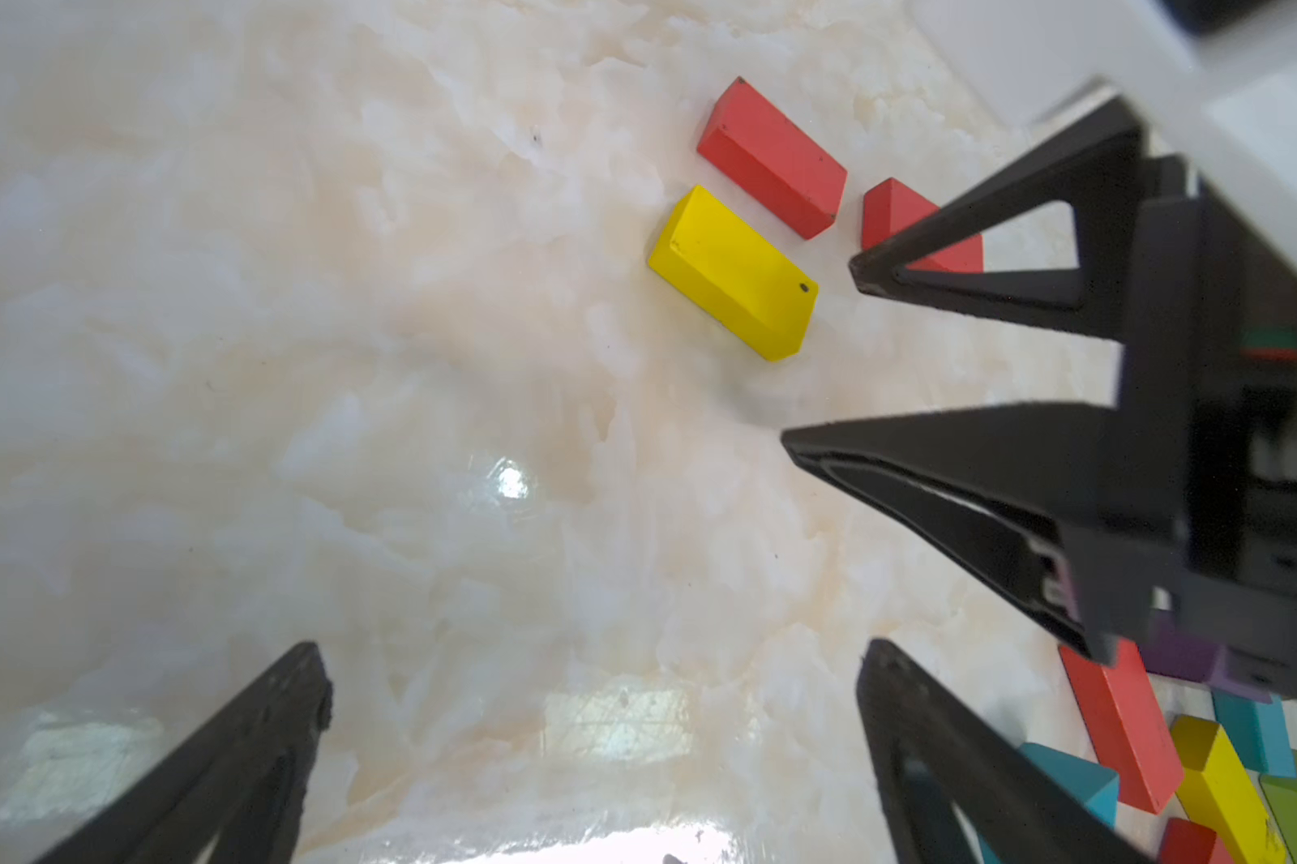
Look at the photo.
need width of the red block seen at (758,146)
Answer: Approximately 3.2 cm
would the yellow block seen at (714,258) be more than 8 cm across
Yes or no?
Answer: No
Can you estimate how long the red block seen at (758,146) is?
Answer: Approximately 6.2 cm
I'm curious how long the yellow block seen at (714,258) is.
Answer: Approximately 6.1 cm
